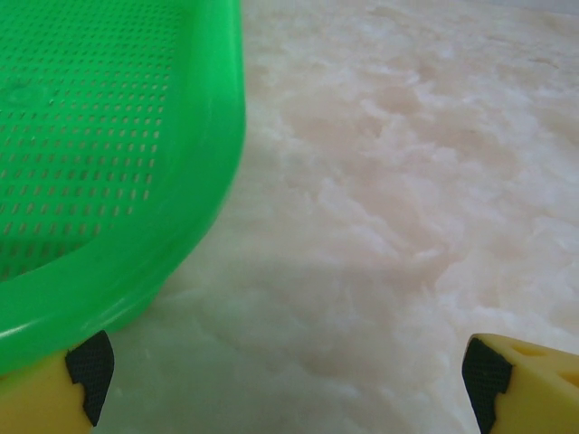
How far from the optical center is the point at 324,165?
8.78 inches

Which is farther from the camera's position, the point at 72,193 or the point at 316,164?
the point at 316,164

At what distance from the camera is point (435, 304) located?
17.5 cm

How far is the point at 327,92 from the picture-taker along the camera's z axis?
0.875 feet

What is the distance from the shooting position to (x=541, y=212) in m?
0.22

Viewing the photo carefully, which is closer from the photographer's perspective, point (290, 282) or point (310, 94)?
point (290, 282)

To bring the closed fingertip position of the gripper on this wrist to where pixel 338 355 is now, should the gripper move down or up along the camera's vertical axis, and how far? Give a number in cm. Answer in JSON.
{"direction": "down", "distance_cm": 2.6}

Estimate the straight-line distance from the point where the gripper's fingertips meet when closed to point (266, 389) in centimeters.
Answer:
6.3

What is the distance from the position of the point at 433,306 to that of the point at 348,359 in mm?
52

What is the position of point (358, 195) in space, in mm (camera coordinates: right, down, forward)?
(44, -14, 211)

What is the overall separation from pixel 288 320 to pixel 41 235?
0.12 metres

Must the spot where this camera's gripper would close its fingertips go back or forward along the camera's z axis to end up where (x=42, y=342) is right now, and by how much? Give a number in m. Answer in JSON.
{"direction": "back", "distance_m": 0.023}

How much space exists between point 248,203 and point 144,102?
0.10 metres

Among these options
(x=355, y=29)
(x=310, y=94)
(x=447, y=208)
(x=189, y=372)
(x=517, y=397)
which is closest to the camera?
(x=517, y=397)

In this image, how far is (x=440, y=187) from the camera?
0.22 meters

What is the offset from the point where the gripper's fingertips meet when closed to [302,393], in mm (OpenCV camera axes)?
(7, 37, 52)

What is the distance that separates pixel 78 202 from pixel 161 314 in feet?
0.25

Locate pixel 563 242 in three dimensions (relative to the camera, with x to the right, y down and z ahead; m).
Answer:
(0.164, 0.013, 0.207)

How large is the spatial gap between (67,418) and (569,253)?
0.25m

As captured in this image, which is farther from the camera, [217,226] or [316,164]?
[316,164]

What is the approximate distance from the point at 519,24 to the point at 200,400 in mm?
459

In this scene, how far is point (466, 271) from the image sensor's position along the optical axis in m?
0.19

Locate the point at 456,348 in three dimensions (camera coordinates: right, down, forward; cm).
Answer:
(8.0, 6.0, 16.3)

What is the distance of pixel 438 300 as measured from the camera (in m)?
0.18

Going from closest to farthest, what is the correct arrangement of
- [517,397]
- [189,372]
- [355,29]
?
[517,397] → [189,372] → [355,29]

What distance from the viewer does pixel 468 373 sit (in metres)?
0.09

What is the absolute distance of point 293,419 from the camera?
0.459 feet
